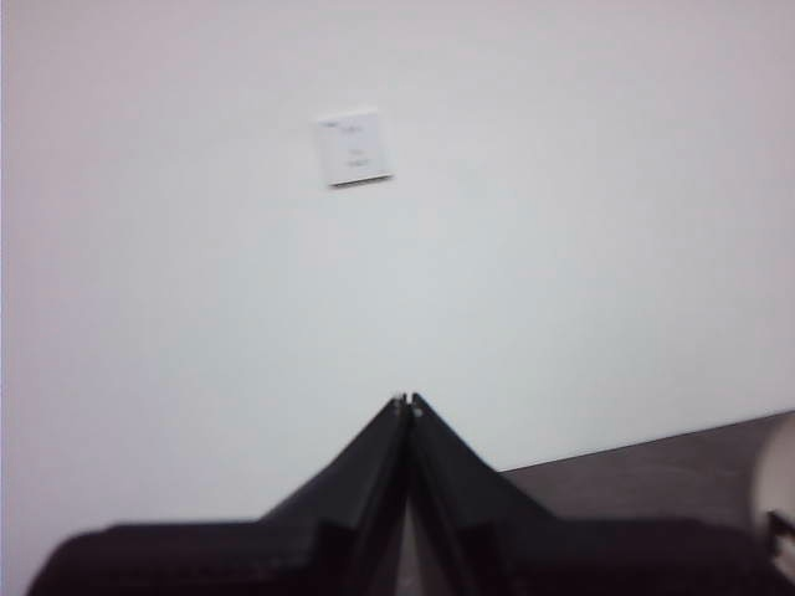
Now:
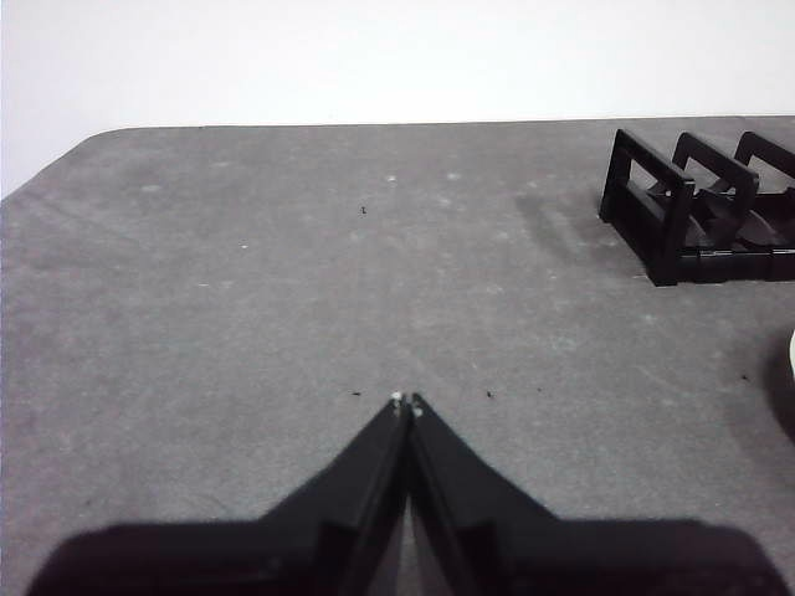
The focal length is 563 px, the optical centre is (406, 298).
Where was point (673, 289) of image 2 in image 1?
out of view
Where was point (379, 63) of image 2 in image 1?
hidden
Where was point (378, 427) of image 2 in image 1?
on the gripper
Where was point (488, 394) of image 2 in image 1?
out of view
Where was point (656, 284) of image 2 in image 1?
out of view
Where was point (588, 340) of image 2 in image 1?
out of view
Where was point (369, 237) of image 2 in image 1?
out of view
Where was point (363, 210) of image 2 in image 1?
out of view
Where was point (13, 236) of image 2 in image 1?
out of view
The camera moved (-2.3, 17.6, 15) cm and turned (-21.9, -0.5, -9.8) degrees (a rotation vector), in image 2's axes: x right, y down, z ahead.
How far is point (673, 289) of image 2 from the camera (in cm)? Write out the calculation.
In image 1: out of view, so can't triangulate
Depth ≈ 39.4 cm
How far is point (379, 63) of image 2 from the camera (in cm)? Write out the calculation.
In image 1: hidden, so can't triangulate
Depth ≈ 69.9 cm
